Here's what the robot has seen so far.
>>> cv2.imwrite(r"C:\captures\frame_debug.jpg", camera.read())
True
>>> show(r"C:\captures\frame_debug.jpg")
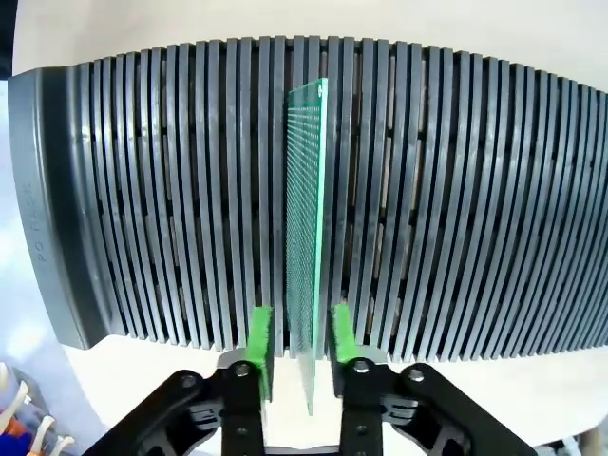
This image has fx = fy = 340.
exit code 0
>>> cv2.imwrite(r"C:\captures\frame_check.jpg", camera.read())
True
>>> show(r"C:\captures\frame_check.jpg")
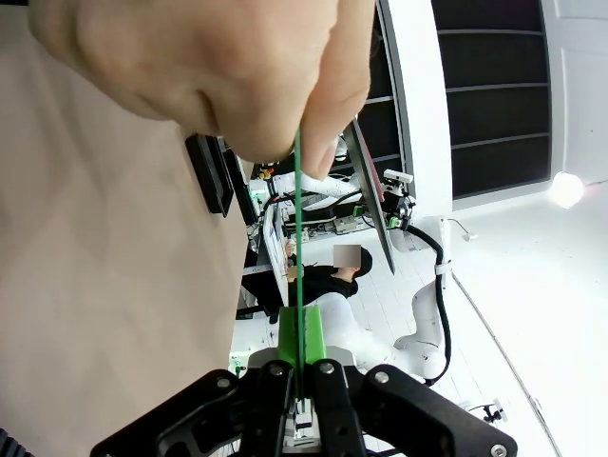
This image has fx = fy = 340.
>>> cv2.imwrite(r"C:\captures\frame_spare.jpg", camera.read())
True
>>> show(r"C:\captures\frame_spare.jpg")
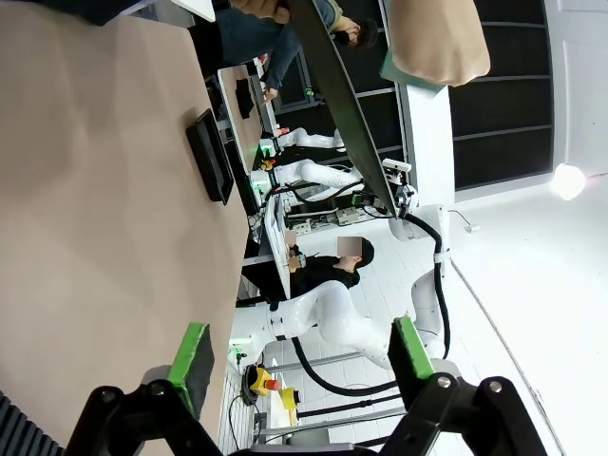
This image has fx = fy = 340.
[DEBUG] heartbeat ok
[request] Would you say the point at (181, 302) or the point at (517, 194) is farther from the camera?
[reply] point at (517, 194)
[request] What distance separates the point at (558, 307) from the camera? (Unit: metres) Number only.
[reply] 2.731
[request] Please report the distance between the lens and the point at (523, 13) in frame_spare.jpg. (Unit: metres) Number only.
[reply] 3.520
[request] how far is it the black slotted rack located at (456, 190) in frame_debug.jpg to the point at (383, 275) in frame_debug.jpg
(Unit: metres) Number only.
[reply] 0.058
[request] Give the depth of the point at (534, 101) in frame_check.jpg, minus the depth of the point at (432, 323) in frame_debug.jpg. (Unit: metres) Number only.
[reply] 3.982
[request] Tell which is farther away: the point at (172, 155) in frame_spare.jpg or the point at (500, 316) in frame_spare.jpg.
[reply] point at (500, 316) in frame_spare.jpg
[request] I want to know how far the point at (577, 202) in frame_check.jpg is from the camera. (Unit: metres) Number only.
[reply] 4.111
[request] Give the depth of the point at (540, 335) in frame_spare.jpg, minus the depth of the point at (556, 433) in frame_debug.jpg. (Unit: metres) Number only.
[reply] 2.322
